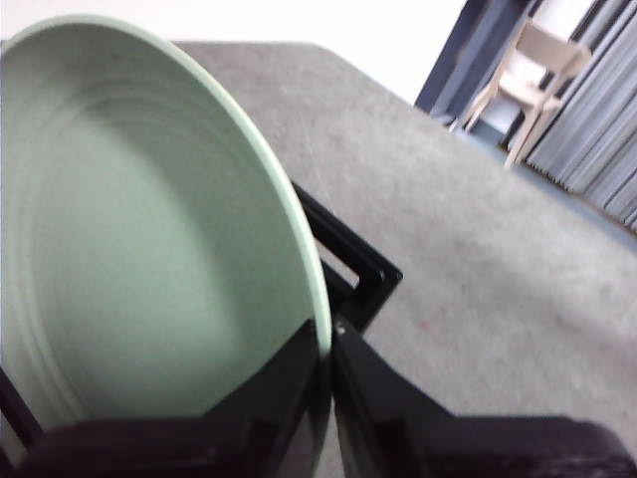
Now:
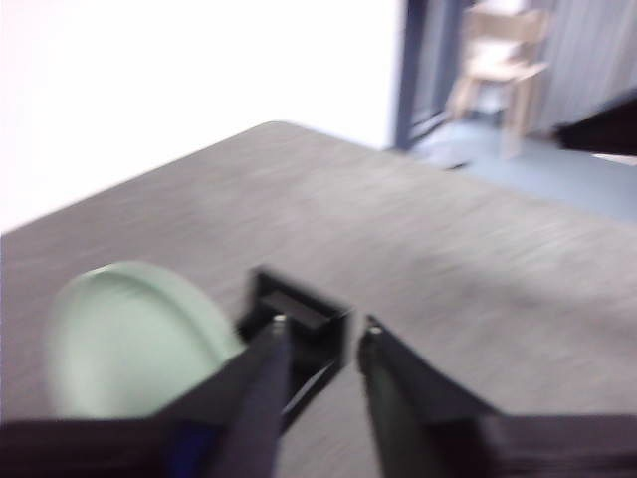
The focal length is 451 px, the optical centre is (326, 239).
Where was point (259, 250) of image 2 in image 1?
hidden
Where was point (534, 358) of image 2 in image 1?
[572, 389]
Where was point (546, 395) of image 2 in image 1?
hidden
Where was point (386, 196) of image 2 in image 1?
[426, 163]
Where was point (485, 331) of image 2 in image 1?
[521, 342]
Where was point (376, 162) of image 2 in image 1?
[418, 126]
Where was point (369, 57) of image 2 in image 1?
[426, 19]
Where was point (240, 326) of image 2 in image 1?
hidden
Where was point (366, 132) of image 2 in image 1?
hidden
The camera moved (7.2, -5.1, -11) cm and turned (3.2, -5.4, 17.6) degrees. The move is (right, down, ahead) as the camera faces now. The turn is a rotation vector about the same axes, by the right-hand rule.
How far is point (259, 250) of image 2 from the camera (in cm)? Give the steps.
Same point in image 1: hidden, so can't triangulate
Depth by eye ≈ 62.9 cm
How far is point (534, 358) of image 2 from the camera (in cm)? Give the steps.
Same point in image 1: (572, 389)
Lens distortion: small
Corrected for the turn = (572, 389) rotated by (-3.2, 5.4, -17.6) degrees = (676, 332)
Parallax in x = 676 − 534 = 142 px
Pixels from centre = 676 − 326 = 350 px
Depth = (focal length × move right − pixels from centre × move ahead) / parallax = (451 × 7.2 − 350 × (-11)) / 142 = (3247.2 − (-3850)) / 142 = 7097.2 / 142 = 50.0 cm
